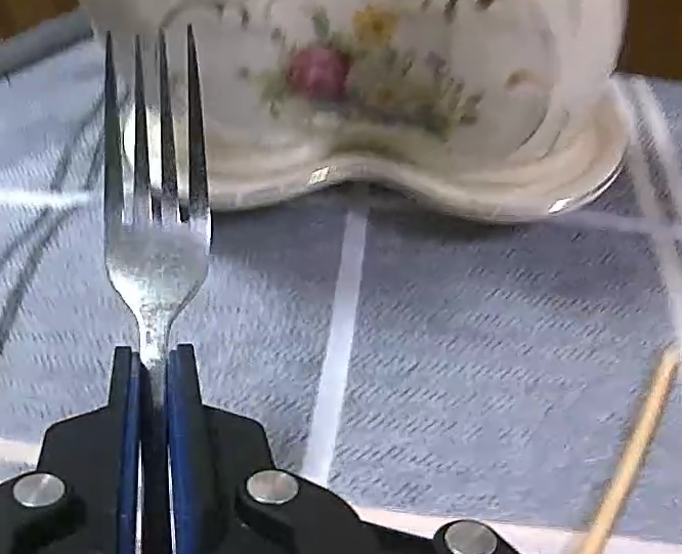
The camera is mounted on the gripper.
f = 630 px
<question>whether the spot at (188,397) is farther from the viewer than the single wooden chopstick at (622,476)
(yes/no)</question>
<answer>no</answer>
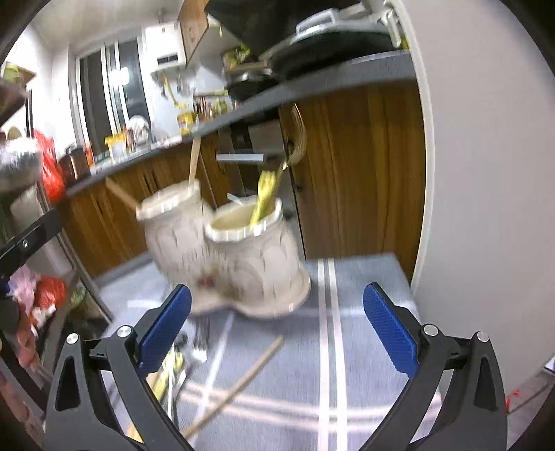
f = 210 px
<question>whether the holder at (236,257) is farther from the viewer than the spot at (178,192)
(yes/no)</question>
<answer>no</answer>
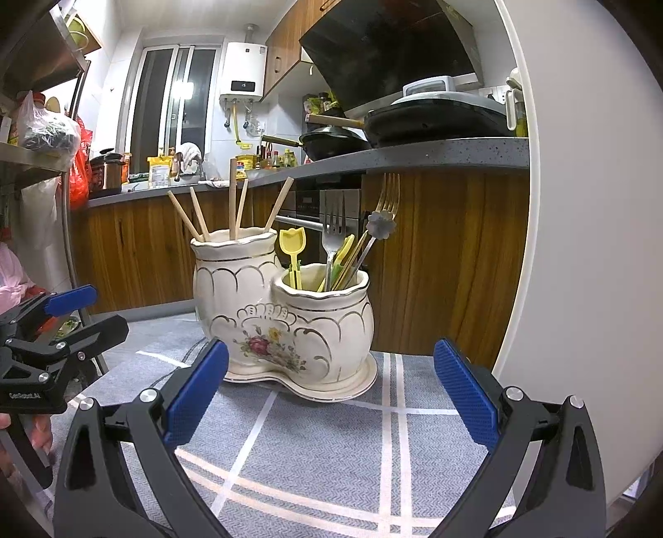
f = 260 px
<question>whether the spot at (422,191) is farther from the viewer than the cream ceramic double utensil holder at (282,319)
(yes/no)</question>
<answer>yes</answer>
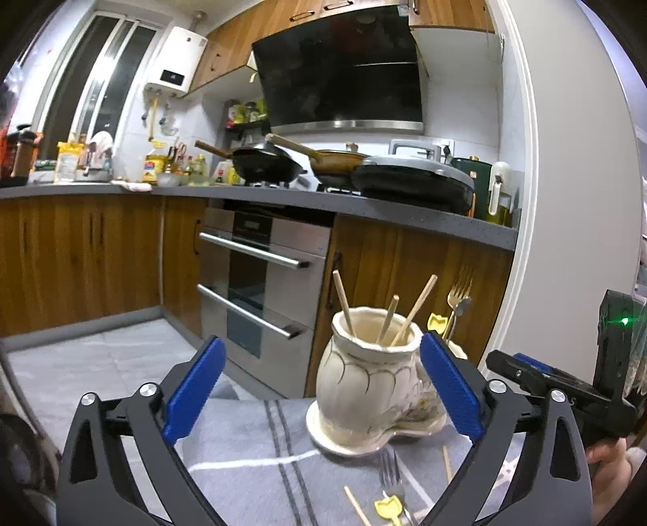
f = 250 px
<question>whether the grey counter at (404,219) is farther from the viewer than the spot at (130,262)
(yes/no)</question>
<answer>no</answer>
